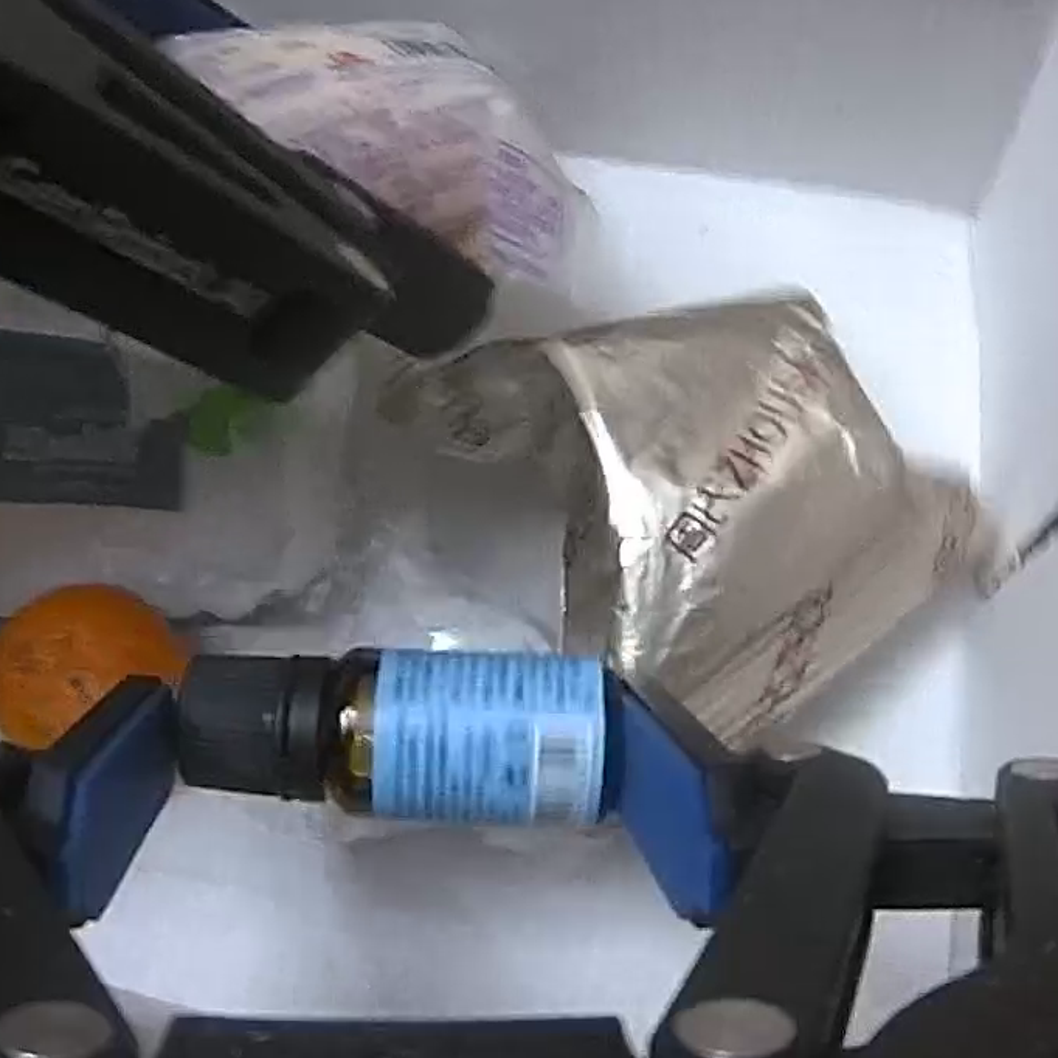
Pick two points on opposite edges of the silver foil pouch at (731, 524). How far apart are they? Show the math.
True size ~ 7.2 cm
Endpoints: (575, 332), (846, 665)
Size in pixels = sqrt((846 - 575)**2 + (665 - 332)**2) = 429 px
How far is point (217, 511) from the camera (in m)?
0.20
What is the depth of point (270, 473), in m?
0.20
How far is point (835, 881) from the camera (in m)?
0.07
